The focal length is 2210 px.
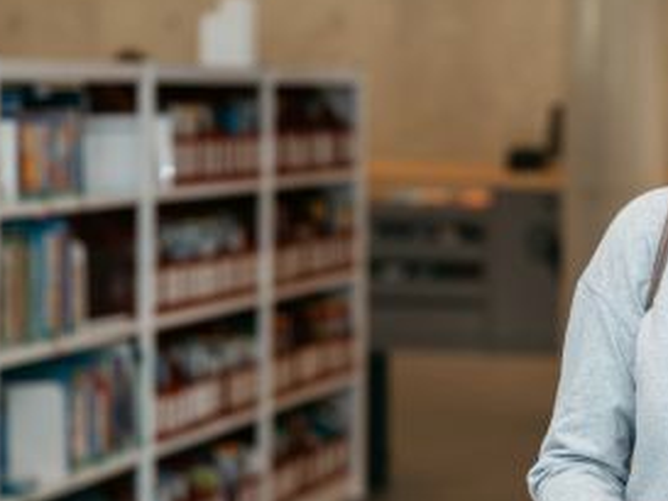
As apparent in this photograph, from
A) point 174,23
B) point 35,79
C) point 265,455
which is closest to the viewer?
point 35,79

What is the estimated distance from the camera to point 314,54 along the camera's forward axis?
671 inches

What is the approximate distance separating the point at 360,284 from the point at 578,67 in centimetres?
398

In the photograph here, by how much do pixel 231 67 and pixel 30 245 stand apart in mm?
1697

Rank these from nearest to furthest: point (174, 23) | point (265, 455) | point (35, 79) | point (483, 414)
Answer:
point (35, 79) < point (265, 455) < point (483, 414) < point (174, 23)

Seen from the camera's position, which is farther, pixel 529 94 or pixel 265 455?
pixel 529 94

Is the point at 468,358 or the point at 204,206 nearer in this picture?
the point at 204,206

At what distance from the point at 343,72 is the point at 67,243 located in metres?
2.82

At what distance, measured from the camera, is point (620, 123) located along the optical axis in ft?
43.3

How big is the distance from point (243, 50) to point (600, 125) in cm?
482

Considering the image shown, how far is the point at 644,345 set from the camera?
2.41 m

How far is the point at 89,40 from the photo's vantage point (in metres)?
17.5

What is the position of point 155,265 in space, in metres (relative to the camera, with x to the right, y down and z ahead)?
(-0.61, 0.05, 7.61)

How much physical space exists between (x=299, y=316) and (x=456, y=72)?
7819 millimetres

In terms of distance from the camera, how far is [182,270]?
7823mm

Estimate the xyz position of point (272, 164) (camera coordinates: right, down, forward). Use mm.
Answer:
(-240, -338, 8760)

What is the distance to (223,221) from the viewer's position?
8.35 m

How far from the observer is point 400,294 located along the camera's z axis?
15.2m

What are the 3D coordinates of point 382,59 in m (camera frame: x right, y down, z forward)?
(0.38, -1.46, 16.93)

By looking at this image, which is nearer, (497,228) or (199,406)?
(199,406)

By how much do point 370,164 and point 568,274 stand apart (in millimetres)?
3239

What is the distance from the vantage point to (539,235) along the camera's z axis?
1486 centimetres

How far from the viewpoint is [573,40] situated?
1339 centimetres
